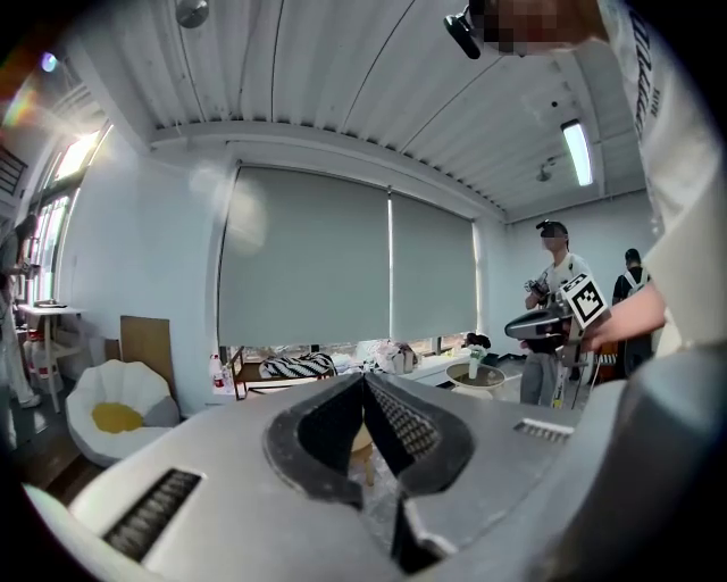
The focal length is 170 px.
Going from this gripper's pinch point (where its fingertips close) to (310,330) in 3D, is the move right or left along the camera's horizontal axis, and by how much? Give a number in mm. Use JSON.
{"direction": "left", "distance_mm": 502}

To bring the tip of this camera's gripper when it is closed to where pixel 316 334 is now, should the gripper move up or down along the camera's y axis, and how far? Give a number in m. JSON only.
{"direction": "down", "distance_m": 0.355}

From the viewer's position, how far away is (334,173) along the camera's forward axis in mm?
1620

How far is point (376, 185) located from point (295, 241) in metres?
1.150

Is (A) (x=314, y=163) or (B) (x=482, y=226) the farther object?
(B) (x=482, y=226)

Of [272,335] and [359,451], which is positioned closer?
[359,451]

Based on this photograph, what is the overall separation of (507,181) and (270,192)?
309.1 cm

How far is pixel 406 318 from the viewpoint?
6.425 feet

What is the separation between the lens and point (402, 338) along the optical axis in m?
1.938

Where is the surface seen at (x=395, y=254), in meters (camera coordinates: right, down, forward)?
(0.374, -0.435, 1.926)

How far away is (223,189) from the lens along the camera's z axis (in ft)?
3.729

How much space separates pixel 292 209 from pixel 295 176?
38.6 cm

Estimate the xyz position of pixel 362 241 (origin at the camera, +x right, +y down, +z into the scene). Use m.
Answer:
(-0.003, -0.534, 1.778)

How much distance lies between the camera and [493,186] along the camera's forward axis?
2.003 m

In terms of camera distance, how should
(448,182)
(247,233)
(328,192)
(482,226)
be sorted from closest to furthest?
(247,233) < (328,192) < (448,182) < (482,226)

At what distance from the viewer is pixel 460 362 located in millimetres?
2047

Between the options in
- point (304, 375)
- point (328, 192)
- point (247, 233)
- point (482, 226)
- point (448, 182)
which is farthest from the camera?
point (482, 226)

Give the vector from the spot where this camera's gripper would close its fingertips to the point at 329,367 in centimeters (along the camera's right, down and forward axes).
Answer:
(-24.9, 49.8, 107.0)

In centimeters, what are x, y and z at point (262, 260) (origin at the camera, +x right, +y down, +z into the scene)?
(-90.4, -28.1, 141.3)

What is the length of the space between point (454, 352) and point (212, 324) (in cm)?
282.1

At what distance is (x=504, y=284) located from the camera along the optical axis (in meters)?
2.593

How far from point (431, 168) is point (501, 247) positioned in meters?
1.976

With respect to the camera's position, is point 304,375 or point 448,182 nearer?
point 304,375

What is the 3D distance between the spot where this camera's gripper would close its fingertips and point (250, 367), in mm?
1406

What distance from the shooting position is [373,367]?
1.712 m

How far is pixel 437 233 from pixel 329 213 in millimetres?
1473

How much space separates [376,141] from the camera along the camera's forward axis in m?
1.517
